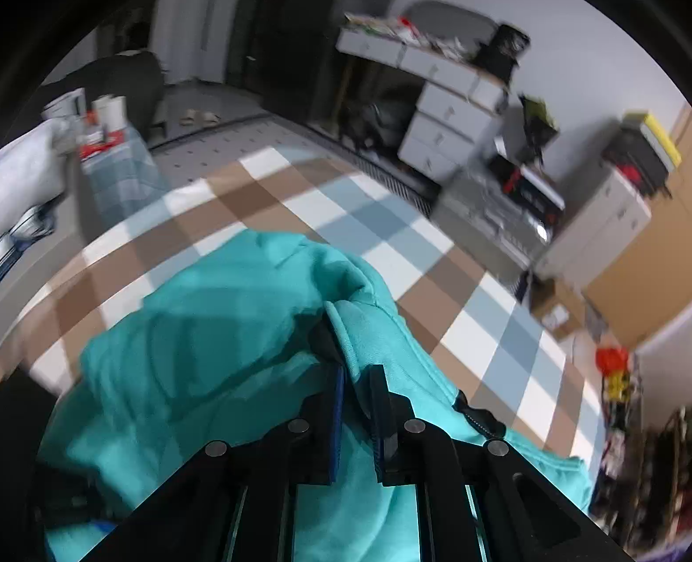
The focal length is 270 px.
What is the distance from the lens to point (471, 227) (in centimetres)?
99.8

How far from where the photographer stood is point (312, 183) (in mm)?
368

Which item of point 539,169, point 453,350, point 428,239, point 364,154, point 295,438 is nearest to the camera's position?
point 295,438

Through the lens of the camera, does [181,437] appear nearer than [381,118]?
Yes

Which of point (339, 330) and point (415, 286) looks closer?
point (339, 330)

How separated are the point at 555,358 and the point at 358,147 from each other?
1.464 meters

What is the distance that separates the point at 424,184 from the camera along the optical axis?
131.0 centimetres

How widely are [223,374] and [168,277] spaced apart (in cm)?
13.6

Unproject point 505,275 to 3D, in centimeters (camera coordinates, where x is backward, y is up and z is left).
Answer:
(-100.1, 3.2, -66.2)

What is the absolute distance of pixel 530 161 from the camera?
1045 mm

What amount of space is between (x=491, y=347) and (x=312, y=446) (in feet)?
0.937

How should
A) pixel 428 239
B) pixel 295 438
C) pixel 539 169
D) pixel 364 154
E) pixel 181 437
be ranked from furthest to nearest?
pixel 364 154 → pixel 539 169 → pixel 428 239 → pixel 181 437 → pixel 295 438

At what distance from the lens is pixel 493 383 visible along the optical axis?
0.256 m

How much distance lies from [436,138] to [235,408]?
1.303 m

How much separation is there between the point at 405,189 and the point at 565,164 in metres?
0.951

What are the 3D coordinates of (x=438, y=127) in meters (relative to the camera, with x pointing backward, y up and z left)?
(-1.056, 0.715, -0.414)

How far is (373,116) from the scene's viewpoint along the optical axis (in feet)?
4.199

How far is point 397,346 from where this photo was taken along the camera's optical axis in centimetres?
14.5

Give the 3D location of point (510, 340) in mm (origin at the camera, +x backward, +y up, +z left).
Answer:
(-300, -74, -213)

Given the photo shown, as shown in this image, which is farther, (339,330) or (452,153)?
(452,153)

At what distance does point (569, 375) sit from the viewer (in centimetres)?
29.2

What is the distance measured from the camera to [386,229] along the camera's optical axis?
1.167 feet

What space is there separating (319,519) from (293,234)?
0.221 meters
